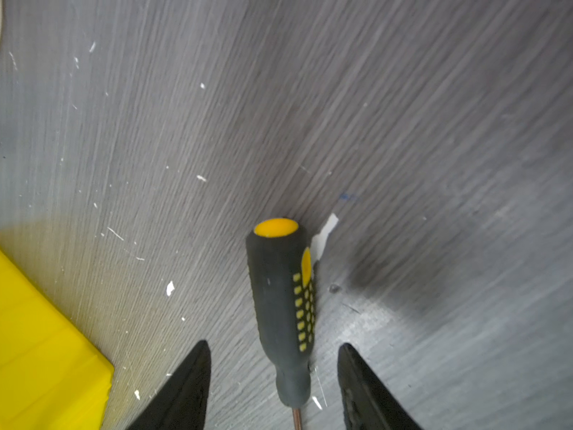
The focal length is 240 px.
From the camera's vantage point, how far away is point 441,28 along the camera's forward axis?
76mm

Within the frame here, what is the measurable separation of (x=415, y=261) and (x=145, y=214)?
0.500ft

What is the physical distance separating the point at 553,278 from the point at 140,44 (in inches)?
7.60

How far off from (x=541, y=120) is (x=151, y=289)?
0.21 metres

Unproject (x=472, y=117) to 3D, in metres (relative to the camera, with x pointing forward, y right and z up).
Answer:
(0.080, 0.060, 0.029)

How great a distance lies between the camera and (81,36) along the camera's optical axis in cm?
13.0

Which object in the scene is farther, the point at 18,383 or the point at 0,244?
the point at 0,244

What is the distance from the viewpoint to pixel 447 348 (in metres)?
0.10

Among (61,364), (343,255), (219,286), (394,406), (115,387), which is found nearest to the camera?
(394,406)

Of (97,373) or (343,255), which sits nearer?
(343,255)

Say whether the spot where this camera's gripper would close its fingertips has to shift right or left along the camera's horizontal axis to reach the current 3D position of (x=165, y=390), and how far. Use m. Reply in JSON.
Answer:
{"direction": "left", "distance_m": 0.030}

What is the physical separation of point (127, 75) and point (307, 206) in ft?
0.38

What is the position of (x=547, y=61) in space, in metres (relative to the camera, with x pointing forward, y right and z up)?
(0.070, 0.072, 0.040)

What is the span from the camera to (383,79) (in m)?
0.09

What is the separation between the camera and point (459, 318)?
98 millimetres

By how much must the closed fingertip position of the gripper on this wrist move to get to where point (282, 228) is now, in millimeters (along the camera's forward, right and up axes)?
(5, 3, 46)

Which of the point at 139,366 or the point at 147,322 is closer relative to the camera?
the point at 147,322

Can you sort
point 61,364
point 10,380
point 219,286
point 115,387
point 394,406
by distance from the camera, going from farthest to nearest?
point 115,387
point 61,364
point 10,380
point 219,286
point 394,406

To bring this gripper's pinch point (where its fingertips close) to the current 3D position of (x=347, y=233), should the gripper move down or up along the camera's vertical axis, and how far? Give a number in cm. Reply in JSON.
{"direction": "up", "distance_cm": 4.3}

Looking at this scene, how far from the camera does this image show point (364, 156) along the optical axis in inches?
3.72

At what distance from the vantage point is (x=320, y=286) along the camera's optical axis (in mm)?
118

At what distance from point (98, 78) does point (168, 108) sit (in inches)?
2.09

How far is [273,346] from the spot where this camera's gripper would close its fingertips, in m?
0.01

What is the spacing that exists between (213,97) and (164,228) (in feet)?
0.27

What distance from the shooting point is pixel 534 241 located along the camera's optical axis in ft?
0.27

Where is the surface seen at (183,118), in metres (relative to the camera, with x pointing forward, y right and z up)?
(0.120, -0.053, 0.046)

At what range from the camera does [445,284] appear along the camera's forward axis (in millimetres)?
97
